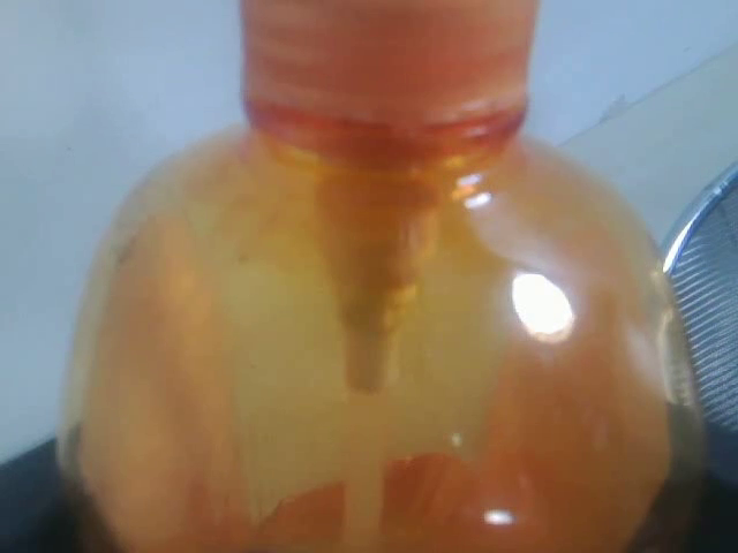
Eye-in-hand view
**the depth at the point at <543, 22>?**
Looks like 356 millimetres.

**Checking: how far is the point at <560, 120> from my camera right now?**
Roughly 398 millimetres from the viewpoint.

**I'm trying to figure out if the point at <106, 78> or the point at <548, 85> is closer to the camera. Which?**
The point at <106, 78>, by the look of it.

**Between the point at <563, 32> and the point at <167, 31>, which is nearer the lens?**
That's the point at <167, 31>.

**Is the point at <627, 58> less than 500 millimetres away from where the picture was taken?**
Yes.

